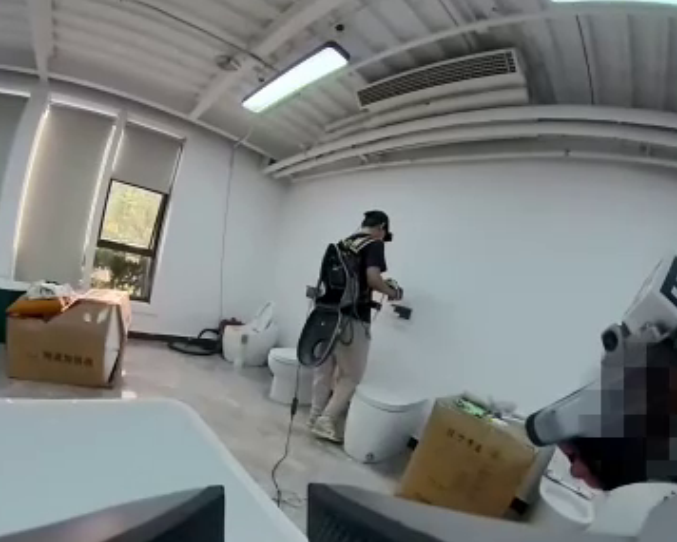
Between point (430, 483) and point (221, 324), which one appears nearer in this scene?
point (430, 483)

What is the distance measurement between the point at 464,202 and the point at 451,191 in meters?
0.183

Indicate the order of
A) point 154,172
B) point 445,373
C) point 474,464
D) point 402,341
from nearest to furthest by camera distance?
point 474,464 → point 445,373 → point 402,341 → point 154,172

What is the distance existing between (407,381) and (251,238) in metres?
2.793

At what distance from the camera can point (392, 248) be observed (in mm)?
2972

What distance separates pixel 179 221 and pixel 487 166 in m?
3.360

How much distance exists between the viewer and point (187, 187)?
11.053 feet

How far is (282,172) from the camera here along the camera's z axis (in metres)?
3.918

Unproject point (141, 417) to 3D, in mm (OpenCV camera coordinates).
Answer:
(-551, 398, 609)

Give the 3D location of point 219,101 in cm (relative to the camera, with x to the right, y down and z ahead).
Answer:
(-123.9, -201.7, 304.4)

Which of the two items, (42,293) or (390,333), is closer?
(42,293)

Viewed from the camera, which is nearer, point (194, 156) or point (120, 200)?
point (120, 200)

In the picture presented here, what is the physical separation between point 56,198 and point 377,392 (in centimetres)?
372.2

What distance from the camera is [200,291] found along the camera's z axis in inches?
137.61

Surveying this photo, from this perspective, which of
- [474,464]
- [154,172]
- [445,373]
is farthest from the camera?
[154,172]

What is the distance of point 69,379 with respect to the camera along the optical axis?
1.300 m

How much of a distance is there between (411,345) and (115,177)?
3.692 metres

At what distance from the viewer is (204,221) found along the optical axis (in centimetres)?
353.0

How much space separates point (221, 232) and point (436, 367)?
304.7cm

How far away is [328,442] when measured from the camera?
1.895 m

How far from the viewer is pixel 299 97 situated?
291.7cm

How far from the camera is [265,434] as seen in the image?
66.43 inches

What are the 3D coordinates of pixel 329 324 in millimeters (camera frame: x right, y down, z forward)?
(-54, 365, 1986)
